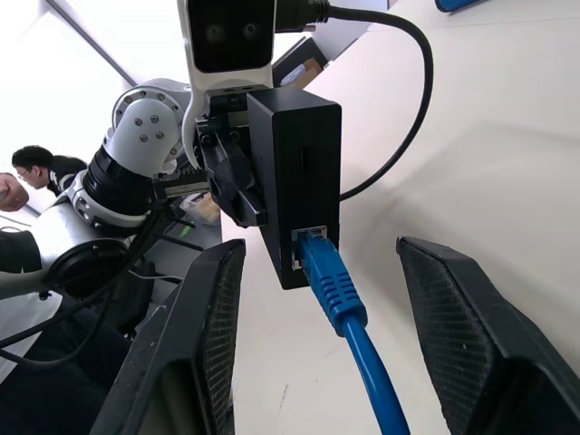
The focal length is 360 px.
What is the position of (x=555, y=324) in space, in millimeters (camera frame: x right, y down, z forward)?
(120, 48, 156)

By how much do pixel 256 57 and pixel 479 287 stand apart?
148 millimetres

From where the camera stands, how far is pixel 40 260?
265 millimetres

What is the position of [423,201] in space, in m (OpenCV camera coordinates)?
(0.101, -0.011, 0.260)

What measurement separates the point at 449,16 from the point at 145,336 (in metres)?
0.514

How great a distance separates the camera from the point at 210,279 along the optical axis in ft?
0.251

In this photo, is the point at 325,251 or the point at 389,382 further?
the point at 325,251

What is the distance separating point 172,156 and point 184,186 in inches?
2.08

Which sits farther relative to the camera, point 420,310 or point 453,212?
point 453,212

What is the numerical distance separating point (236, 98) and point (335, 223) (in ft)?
0.313

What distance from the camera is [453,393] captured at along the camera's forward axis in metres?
0.071

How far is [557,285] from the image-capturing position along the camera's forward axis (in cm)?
16.6

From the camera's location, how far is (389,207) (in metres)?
0.278

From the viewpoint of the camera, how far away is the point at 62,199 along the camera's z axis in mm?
287

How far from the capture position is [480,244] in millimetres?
208

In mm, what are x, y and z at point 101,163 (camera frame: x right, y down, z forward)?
(-134, -39, 260)

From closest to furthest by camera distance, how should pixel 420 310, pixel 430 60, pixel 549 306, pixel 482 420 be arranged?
pixel 482 420, pixel 420 310, pixel 549 306, pixel 430 60

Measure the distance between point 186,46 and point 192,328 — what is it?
14.5 cm

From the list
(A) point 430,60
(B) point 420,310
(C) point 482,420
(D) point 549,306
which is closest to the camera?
(C) point 482,420

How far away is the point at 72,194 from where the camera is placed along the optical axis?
0.275m

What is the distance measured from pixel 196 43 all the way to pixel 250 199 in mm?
79

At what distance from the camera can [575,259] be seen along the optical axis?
0.553ft

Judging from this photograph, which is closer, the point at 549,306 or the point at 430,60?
the point at 549,306
